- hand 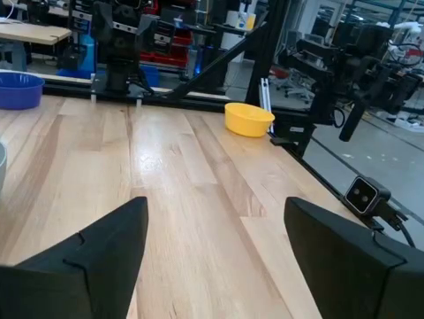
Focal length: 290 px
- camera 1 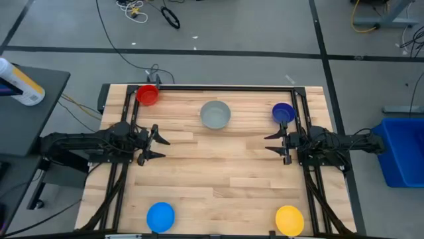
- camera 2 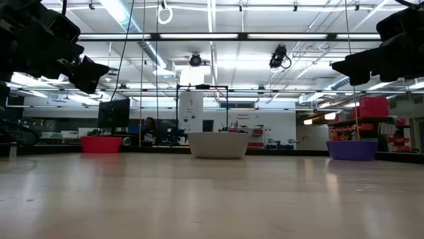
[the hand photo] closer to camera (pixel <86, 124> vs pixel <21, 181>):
pixel <21, 181>
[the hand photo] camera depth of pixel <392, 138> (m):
4.40
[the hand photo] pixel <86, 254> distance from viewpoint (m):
0.06
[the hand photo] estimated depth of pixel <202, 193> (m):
0.43
